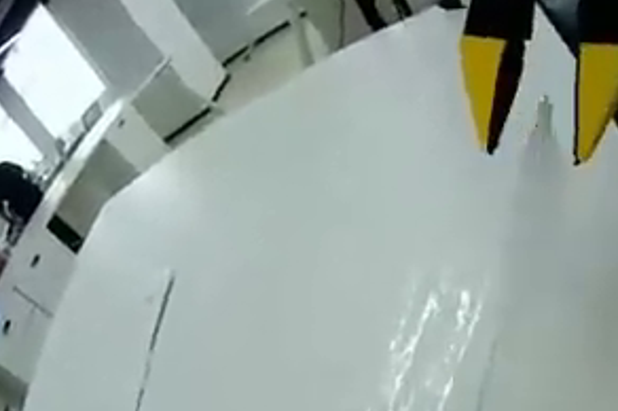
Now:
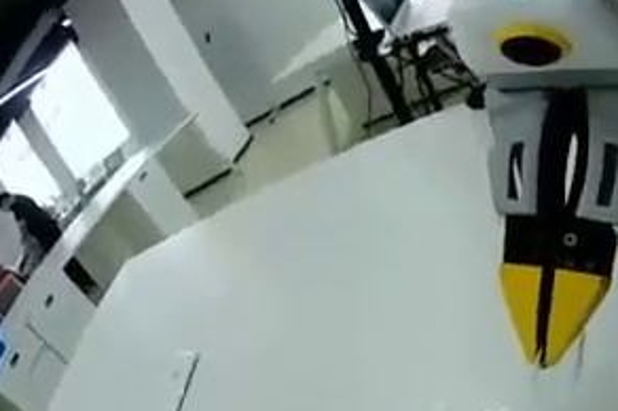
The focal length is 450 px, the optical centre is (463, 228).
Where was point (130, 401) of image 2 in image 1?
[110, 337]
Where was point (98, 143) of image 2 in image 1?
[75, 101]
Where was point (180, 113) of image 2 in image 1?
[155, 58]
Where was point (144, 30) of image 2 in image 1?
out of view
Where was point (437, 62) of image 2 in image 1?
out of view
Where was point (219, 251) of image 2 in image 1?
[193, 174]
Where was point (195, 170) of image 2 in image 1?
[174, 113]
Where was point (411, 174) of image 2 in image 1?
[384, 75]
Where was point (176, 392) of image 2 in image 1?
[153, 319]
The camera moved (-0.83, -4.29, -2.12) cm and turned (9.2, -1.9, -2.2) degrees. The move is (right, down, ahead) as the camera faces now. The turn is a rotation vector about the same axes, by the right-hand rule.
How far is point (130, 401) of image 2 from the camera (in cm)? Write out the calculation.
Match in image 1: (110, 337)
Lens distortion: too large to triangulate
Estimated depth ≈ 52.0 cm
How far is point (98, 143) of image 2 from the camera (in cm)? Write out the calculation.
Match in image 1: (75, 101)
Lens distortion: too large to triangulate
Estimated depth ≈ 358.3 cm
